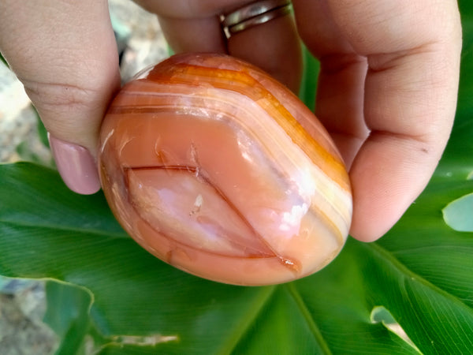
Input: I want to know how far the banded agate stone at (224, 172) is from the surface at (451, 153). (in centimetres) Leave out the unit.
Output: 9.4
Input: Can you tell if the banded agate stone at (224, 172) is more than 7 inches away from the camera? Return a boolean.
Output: false
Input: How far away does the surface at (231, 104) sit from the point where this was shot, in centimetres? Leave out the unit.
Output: 14.5
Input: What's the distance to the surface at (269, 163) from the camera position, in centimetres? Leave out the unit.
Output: 14.4
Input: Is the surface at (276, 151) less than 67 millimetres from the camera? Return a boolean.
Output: false
